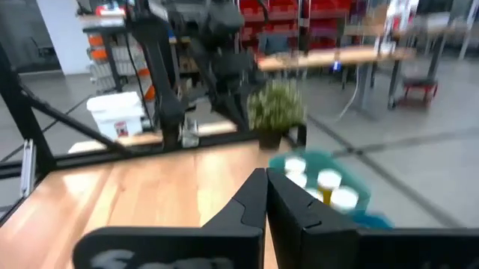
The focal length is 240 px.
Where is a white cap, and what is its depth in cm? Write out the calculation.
Location: (328, 175)
Endpoints: (317, 179), (340, 179)
Size in the image = 340 − 317 = 23 px
Real size ≈ 4.5 cm
Depth = focal length × real size / size in the image = 240 × 4.5 / 23 = 47.0 cm
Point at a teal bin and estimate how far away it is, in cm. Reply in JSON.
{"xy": [318, 159], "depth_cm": 56.8}
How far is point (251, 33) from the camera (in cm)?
437.1
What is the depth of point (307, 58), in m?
2.691
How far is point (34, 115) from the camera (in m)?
0.632
